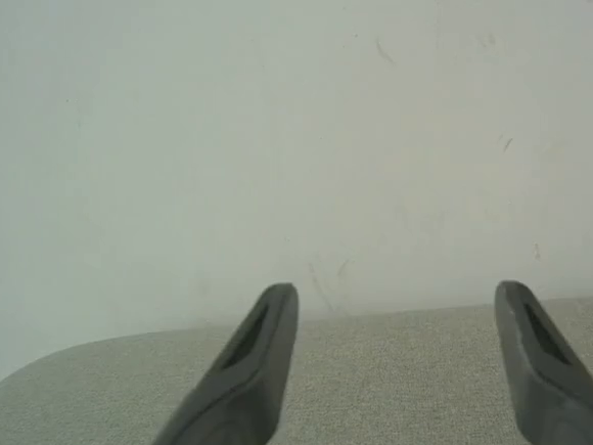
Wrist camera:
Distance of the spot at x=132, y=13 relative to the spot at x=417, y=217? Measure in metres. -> 0.343 m
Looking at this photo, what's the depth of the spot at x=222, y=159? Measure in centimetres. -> 55.9 cm
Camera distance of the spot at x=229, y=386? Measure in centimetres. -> 8.4 cm
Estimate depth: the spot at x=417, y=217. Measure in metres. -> 0.536 m
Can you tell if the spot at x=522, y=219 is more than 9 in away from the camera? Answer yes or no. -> yes
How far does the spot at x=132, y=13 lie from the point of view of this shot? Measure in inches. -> 20.4 in
